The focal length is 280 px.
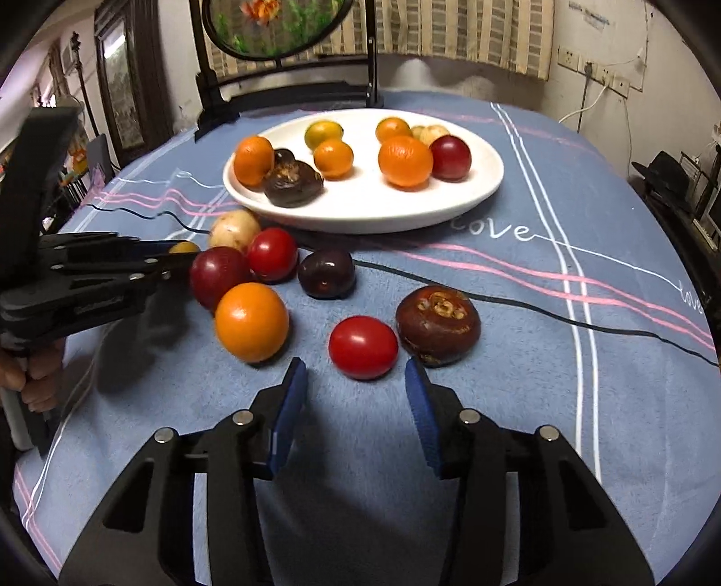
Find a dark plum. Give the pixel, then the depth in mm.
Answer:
[327,274], 145 mm

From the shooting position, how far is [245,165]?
0.20m

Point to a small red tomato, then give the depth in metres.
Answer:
(363, 347), 0.113 metres

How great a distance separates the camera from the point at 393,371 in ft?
0.42

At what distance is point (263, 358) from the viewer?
124mm

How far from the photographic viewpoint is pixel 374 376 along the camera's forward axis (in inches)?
4.63

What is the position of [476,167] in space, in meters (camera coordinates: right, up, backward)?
(0.113, 0.120, -0.225)

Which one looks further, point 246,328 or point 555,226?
point 555,226

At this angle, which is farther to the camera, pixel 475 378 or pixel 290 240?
pixel 290 240

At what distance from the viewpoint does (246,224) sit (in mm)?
174

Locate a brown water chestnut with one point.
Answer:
(438, 325)

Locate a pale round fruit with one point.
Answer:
[235, 230]

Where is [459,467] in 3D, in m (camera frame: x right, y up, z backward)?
(0.028, -0.048, -0.062)

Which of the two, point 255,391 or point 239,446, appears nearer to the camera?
point 239,446

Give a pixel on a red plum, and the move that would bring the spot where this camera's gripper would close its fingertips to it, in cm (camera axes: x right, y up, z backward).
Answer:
[219,276], offset (-7.5, 4.6, -0.6)

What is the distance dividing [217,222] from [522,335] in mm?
206

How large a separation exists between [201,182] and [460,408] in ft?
1.12

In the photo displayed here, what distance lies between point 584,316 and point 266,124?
0.50m

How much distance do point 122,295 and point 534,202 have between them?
300 mm

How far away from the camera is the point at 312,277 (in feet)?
0.48

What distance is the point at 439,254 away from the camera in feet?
0.56

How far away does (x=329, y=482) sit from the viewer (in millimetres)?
95
